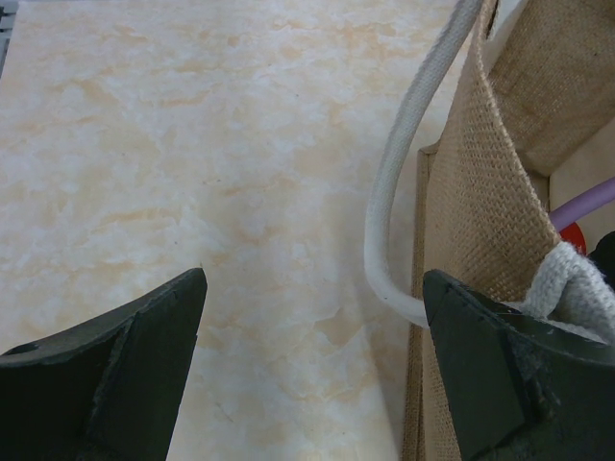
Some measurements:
Prompt: The canvas bag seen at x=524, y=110 within 50 centimeters of the fingers' ends?
Response: Yes

